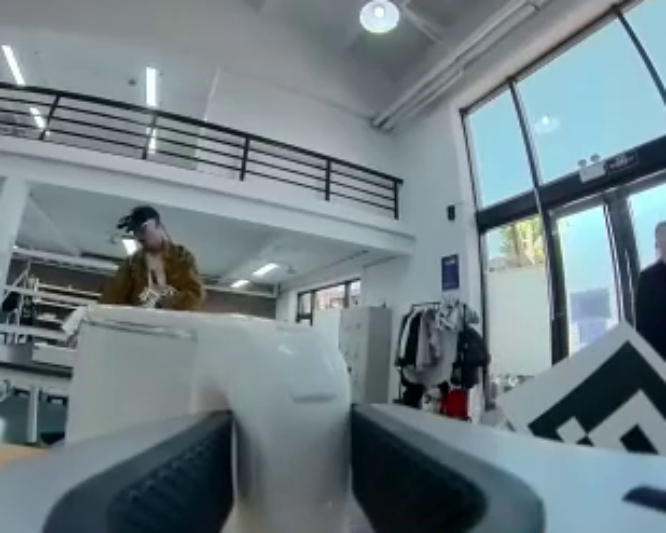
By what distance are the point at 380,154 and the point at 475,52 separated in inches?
88.28

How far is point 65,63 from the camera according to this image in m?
3.337

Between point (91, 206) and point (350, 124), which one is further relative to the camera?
point (350, 124)

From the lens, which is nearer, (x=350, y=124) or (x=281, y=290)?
(x=350, y=124)

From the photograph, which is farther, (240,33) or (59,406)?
(240,33)

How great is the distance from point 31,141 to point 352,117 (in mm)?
4790

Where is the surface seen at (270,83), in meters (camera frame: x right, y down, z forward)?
(-0.910, -2.809, 4.484)

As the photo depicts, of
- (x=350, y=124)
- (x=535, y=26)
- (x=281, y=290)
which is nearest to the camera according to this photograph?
(x=535, y=26)

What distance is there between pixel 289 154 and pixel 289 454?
4859mm

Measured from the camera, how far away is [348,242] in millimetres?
4736

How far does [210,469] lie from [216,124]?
15.759ft

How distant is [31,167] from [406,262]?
5.324m

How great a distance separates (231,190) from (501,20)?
4.190 meters

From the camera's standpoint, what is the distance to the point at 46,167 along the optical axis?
268.3 cm

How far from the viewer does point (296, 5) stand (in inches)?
158.96

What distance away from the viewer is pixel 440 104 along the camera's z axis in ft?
16.217

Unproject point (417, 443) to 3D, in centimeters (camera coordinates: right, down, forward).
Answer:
(2.1, 4.3, 7.4)

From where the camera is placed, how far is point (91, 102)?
10.550ft

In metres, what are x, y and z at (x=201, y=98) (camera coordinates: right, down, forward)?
(-2.050, -2.686, 4.528)

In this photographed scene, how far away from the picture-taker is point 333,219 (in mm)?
4568

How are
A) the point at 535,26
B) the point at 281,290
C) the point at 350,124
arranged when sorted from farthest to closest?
the point at 281,290, the point at 350,124, the point at 535,26

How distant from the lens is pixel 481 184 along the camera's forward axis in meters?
4.617

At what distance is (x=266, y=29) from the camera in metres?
4.287
